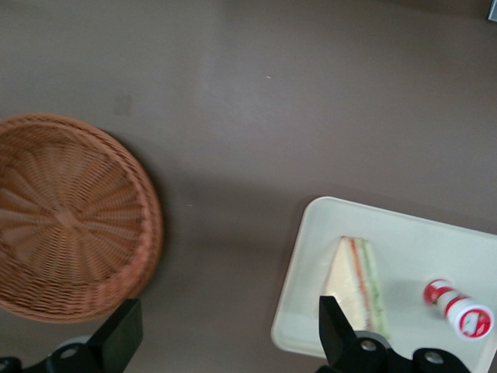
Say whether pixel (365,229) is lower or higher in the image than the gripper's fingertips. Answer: Higher
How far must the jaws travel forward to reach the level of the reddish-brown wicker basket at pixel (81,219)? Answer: About 28.9 cm
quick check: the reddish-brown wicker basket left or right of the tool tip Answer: Left
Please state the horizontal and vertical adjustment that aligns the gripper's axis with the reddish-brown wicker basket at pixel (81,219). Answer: Left 24.2 cm, then down 3.9 cm
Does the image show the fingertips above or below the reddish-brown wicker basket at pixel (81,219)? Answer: Below
